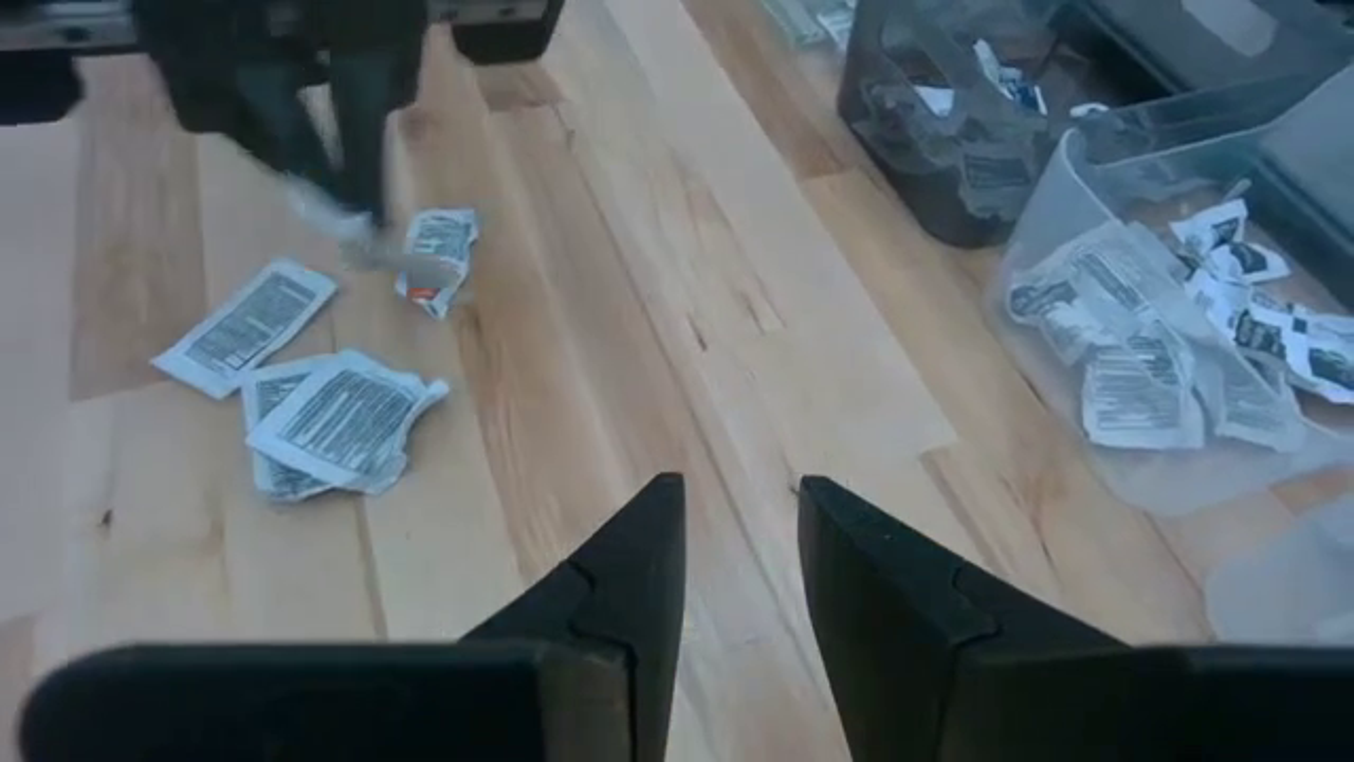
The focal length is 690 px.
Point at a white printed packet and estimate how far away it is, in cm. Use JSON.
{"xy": [250, 327], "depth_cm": 26.3}
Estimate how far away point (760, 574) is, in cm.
23.6
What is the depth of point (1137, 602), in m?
0.245
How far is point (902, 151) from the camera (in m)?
0.329
